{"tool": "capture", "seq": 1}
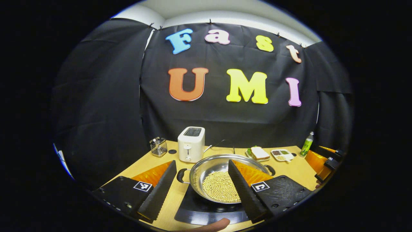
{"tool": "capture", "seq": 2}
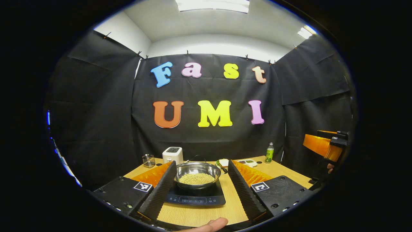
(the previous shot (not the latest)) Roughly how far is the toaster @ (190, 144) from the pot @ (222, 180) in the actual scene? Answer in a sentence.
I get 23.2 cm.
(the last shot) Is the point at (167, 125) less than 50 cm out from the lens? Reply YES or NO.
NO.
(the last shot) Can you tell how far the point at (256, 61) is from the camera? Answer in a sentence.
It's roughly 111.9 cm from the lens.
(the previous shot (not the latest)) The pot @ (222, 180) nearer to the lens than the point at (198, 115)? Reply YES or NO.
YES.
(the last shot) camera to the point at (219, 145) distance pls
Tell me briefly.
Maybe 96.1 cm.
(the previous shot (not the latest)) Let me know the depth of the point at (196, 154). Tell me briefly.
About 47.4 cm.
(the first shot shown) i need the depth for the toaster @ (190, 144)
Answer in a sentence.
It's roughly 45.6 cm from the lens.
